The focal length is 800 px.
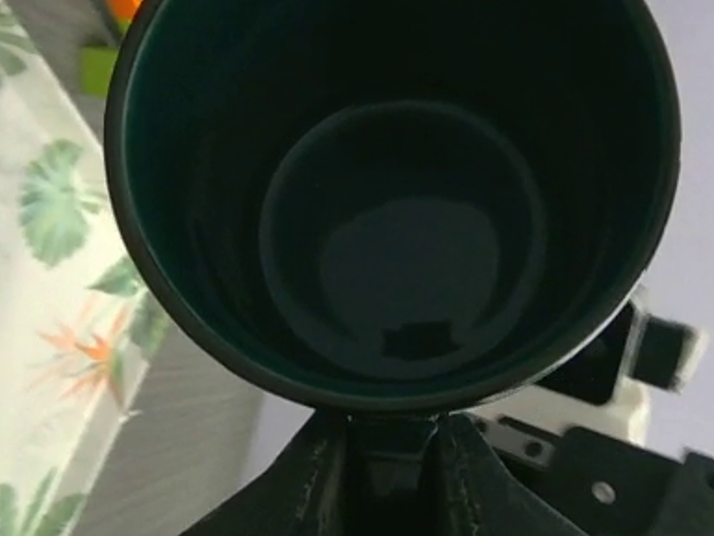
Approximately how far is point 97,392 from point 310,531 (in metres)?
0.468

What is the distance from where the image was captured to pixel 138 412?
590 mm

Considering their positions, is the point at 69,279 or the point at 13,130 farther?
the point at 69,279

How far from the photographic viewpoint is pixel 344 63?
160 mm

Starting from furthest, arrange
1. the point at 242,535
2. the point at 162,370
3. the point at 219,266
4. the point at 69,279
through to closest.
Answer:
the point at 162,370 > the point at 69,279 > the point at 219,266 > the point at 242,535

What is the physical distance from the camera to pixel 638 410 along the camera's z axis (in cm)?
27.0

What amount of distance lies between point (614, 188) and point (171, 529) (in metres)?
0.652

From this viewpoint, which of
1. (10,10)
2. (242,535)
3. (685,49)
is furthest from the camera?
(685,49)

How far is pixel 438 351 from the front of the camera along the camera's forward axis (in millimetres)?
159

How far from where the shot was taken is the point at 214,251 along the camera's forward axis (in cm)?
15.0

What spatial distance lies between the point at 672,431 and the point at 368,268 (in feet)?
2.306

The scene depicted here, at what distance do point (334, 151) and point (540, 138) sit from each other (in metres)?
0.042

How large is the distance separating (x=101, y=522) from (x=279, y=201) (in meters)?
0.486

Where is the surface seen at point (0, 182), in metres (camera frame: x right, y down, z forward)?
(-0.167, -0.039, 0.390)

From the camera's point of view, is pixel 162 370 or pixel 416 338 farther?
pixel 162 370

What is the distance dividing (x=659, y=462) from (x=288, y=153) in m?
0.150

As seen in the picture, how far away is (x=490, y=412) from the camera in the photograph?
10.86 inches

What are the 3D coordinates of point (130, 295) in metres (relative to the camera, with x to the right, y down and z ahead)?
(-0.148, 0.019, 0.535)

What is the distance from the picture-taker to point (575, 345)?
0.116 meters

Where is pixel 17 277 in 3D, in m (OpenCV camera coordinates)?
(-0.172, 0.005, 0.417)

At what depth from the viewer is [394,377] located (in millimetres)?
159

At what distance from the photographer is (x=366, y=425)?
13.2cm

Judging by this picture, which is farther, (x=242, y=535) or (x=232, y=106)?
(x=232, y=106)
